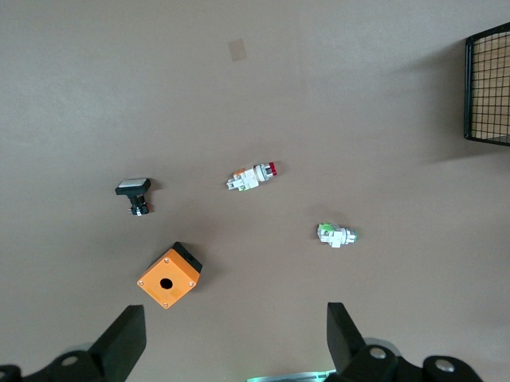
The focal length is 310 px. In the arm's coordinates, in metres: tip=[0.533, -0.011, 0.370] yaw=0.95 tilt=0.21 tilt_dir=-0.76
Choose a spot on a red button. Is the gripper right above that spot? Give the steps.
Red button: at (253, 175)
Where the gripper would land: (257, 170)
Gap right in the picture: about -0.006 m
Gap up in the picture: about -0.008 m
Picture right, in the arm's axes = (cos(yaw), sin(yaw)) = (cos(0.95), sin(0.95)) = (0.582, 0.813)
Picture up, in the arm's axes = (-sin(yaw), cos(yaw)) = (-0.813, 0.582)
Move = gap right * picture right + gap up * picture up = -0.006 * (0.582, 0.813) + (-0.008) * (-0.813, 0.582) = (0.003, -0.010) m
Target = tip + move = (0.533, -0.011) + (0.003, -0.010) = (0.536, -0.021) m
Length of the move = sqrt(0.003^2 + (-0.010)^2) = 0.010 m
Lined up (within 0.02 m)? 0.010 < 0.02, so yes
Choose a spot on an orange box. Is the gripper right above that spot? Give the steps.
Orange box: at (169, 276)
Where the gripper would land: (257, 170)
Gap right in the picture: about -0.152 m
Gap up in the picture: about -0.175 m
Picture right, in the arm's axes = (cos(yaw), sin(yaw)) = (cos(0.95), sin(0.95)) = (0.582, 0.813)
Picture up, in the arm's axes = (-sin(yaw), cos(yaw)) = (-0.813, 0.582)
Move = gap right * picture right + gap up * picture up = -0.152 * (0.582, 0.813) + (-0.175) * (-0.813, 0.582) = (0.054, -0.225) m
Target = tip + move = (0.533, -0.011) + (0.054, -0.225) = (0.587, -0.236) m
Length of the move = sqrt(0.054^2 + (-0.225)^2) = 0.231 m
Lined up (within 0.02 m)? 0.231 >= 0.02, so no
